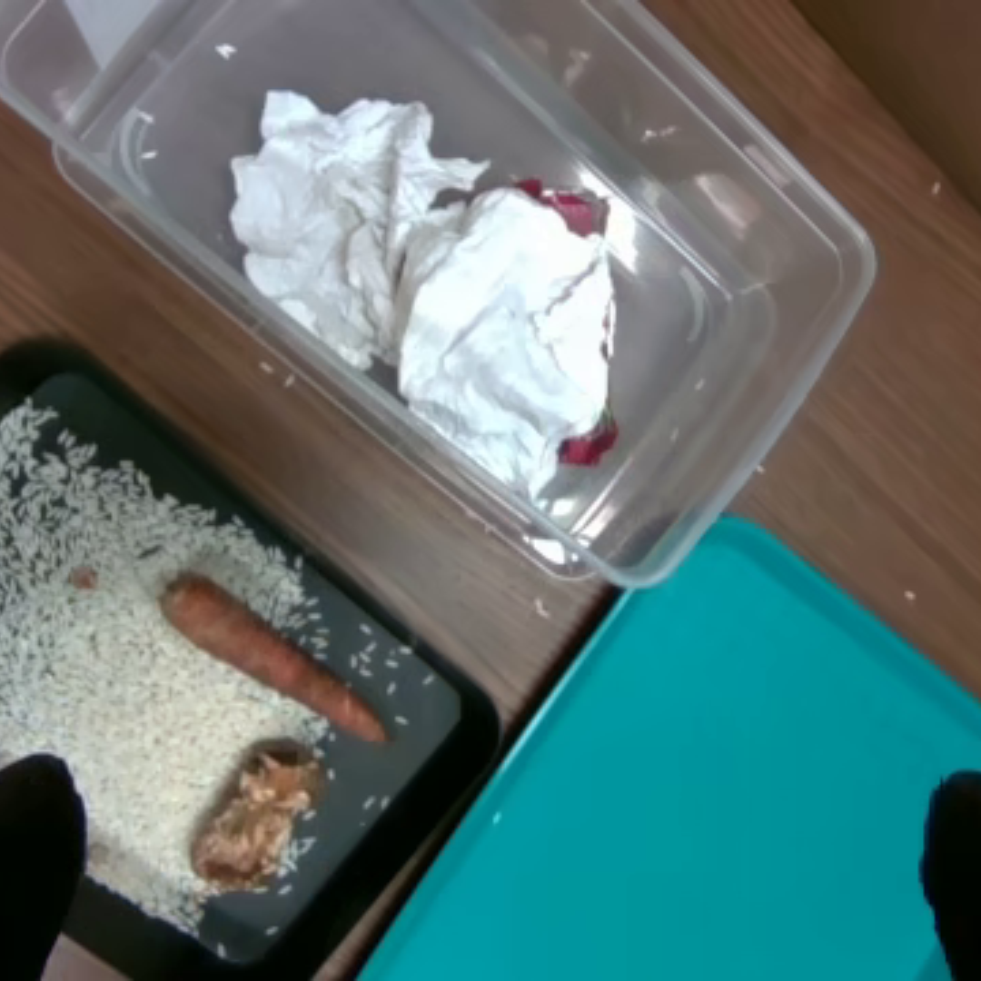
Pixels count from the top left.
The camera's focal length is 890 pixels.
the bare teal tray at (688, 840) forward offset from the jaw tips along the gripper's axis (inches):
10.6
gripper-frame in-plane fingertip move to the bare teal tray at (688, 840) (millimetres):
right by 95; down by 299
